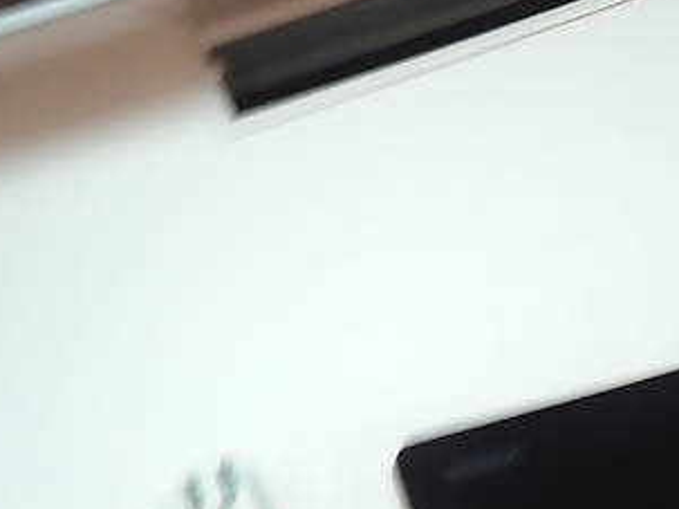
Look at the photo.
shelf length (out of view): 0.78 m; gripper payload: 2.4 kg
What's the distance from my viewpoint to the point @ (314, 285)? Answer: 55.5 centimeters
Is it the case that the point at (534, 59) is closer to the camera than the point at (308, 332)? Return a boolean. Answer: false
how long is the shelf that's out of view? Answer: the shelf is 0.78 m long.
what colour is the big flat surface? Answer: white, slightly greenish
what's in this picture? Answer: it's a blurry, tilted close-up of a pale surface with a dark object in the bottom right, a dark strip along the top and something small and blurry at the bottom edge.
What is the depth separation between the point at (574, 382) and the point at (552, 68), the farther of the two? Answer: 13.2 centimeters
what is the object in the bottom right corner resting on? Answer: it looks to be resting on the pale, flat surface.
